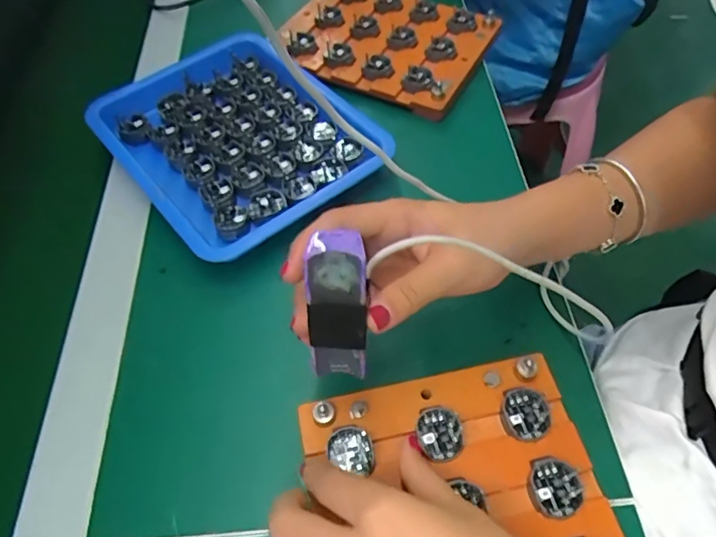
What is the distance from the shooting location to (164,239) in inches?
15.44

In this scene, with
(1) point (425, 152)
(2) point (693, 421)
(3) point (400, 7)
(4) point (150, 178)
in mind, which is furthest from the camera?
(3) point (400, 7)

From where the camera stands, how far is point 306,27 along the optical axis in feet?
1.749

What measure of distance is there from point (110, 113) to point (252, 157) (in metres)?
0.126

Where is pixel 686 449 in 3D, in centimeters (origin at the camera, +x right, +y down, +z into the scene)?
(19.2, 10.6, 31.3)

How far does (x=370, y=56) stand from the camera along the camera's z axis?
480 mm

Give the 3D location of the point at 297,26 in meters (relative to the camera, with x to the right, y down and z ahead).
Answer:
(-0.059, -0.239, 0.528)

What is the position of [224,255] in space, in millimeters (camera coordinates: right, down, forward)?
(-89, -8, 357)

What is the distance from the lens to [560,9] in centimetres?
76.6

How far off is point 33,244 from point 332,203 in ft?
3.360

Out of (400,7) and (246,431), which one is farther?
(400,7)

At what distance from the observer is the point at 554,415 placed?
303mm

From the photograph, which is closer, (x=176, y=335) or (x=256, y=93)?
(x=176, y=335)

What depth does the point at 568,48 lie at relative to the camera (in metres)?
0.792

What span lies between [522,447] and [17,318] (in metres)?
1.310

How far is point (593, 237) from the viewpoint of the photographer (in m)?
0.328

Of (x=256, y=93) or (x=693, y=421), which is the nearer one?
(x=693, y=421)

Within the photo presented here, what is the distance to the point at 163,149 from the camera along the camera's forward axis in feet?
1.398

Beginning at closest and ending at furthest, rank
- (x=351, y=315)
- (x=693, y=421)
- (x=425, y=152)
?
(x=351, y=315) < (x=693, y=421) < (x=425, y=152)

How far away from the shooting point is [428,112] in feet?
1.502

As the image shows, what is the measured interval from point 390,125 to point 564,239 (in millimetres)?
195

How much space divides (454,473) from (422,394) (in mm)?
47

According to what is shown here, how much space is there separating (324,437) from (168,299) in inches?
5.87
